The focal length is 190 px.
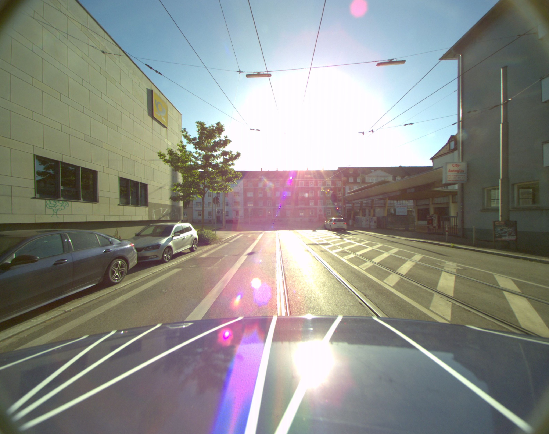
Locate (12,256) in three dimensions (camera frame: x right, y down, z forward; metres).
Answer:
(-4.18, 0.59, 3.07)

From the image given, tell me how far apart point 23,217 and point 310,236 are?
1527 centimetres

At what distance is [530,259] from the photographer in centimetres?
705

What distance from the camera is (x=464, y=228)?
1240 cm

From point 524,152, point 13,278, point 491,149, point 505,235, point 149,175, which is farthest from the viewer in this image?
point 149,175

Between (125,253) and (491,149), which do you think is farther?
(491,149)

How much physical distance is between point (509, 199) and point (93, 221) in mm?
21314

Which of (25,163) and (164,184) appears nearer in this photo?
(25,163)

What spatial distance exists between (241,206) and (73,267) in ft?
212

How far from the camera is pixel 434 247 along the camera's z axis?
35.4ft

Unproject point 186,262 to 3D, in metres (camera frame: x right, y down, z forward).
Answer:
(-3.72, 1.80, 8.07)

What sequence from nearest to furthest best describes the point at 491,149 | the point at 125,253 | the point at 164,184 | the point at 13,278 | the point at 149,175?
the point at 13,278
the point at 125,253
the point at 491,149
the point at 149,175
the point at 164,184

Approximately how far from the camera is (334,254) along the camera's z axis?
27.7ft

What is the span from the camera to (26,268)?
9.98 feet

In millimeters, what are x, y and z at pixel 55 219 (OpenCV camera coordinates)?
(-9156, 30, 8032)

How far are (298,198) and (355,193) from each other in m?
40.1

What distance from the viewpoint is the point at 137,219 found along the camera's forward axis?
12732mm

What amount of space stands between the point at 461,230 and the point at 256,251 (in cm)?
1343

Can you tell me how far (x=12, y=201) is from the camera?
6729 millimetres

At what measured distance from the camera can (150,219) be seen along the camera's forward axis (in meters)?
14.1

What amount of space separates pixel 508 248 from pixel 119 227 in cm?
1974

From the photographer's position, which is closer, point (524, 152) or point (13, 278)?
point (13, 278)

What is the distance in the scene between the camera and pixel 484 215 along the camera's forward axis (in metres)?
11.2
